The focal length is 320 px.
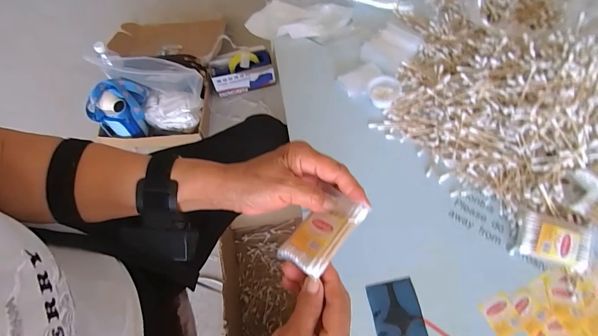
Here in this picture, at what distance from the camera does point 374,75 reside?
536mm

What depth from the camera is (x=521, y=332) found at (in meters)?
0.38

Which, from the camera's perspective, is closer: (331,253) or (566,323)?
(331,253)

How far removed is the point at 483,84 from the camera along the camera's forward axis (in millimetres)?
480

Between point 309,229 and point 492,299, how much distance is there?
267 mm

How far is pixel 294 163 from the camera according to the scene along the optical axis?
0.969 ft

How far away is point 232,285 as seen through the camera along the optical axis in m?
0.84

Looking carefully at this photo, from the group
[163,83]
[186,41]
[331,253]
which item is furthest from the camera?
[186,41]

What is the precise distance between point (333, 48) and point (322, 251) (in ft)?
1.43

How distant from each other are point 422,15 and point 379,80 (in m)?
0.19

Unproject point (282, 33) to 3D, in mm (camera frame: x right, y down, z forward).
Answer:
(-31, -250, 603)

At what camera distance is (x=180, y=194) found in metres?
0.30

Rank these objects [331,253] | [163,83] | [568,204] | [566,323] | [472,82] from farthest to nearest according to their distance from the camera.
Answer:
[163,83], [472,82], [568,204], [566,323], [331,253]

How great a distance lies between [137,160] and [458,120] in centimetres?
43.3

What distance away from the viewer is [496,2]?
563 millimetres

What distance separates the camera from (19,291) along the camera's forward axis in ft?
0.58

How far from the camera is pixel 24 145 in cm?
27.6

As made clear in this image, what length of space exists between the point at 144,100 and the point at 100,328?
32.07 inches

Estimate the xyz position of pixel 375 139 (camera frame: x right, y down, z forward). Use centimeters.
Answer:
(12.2, -4.6, 51.6)

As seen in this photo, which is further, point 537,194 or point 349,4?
point 349,4

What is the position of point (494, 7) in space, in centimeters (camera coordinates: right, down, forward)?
(34.1, -28.1, 56.7)

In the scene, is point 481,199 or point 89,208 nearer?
point 89,208

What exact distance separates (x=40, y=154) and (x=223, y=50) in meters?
0.99
